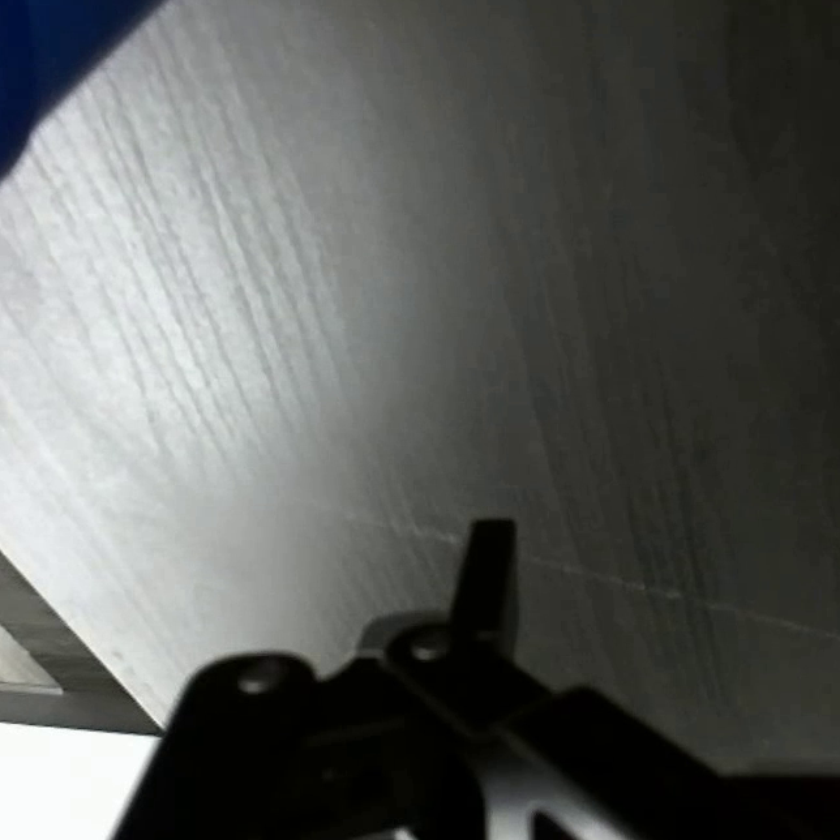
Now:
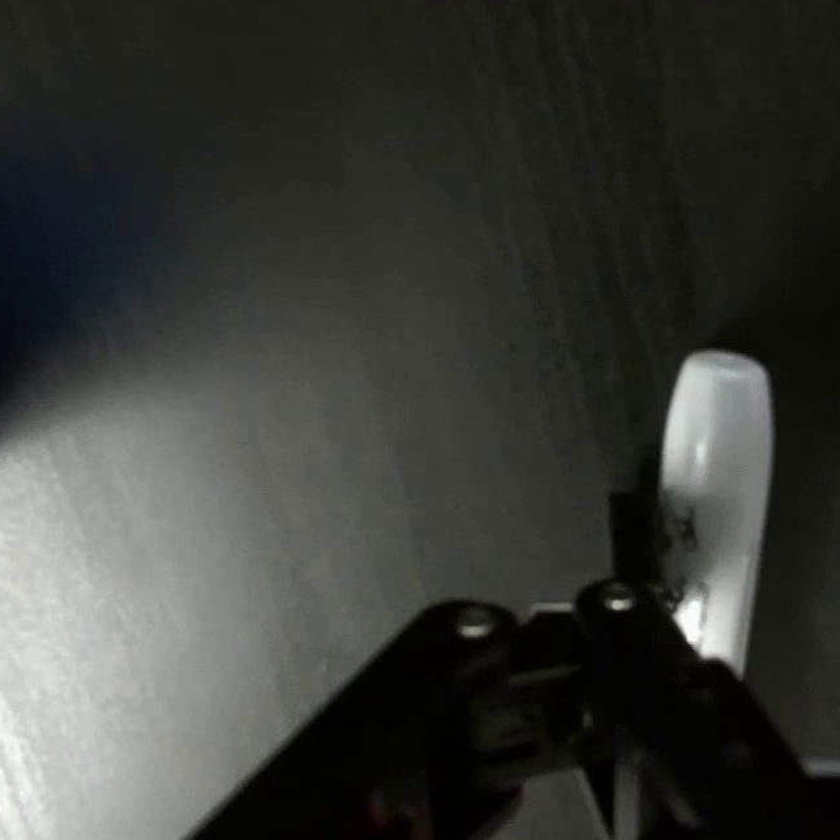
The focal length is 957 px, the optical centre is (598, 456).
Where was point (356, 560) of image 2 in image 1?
[660, 65]
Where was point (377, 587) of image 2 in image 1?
[678, 101]
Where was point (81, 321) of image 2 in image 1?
out of view
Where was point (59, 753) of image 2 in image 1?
[351, 256]
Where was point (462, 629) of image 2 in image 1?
on the gripper
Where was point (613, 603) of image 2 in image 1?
on the gripper
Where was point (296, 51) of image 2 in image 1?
out of view
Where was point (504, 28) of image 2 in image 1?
out of view
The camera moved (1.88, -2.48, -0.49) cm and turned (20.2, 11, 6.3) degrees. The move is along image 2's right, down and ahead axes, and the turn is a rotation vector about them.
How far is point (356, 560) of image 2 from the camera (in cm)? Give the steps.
Same point in image 1: (660, 65)
Lens distortion: small
Without the rotation = (660, 65) rotated by (-20.2, -11, -6.3) degrees = (454, 426)
Disparity in y = 426 - 560 = -134 px
Pixels from centre = 426 - 456 = -30 px
Depth = (focal length * move down - pixels from centre * move ahead) / disparity = (957 * (-2.48) - (-30) * (-0.49)) / (-134) = (-2373.36 - 14.7) / (-134) = -2388.06 / (-134) = 17.8 cm
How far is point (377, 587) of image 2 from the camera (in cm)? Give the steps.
Same point in image 1: (678, 101)
Lens distortion: small
Without the rotation = (678, 101) rotated by (-20.2, -11, -6.3) degrees = (474, 457)
Disparity in y = 457 - 587 = -130 px
Pixels from centre = 457 - 456 = 1 px
Depth = (focal length * move down - pixels from centre * move ahead) / disparity = (957 * (-2.48) - 1 * (-0.49)) / (-130) = (-2373.36 - (-0.49)) / (-130) = -2372.87 / (-130) = 18.3 cm
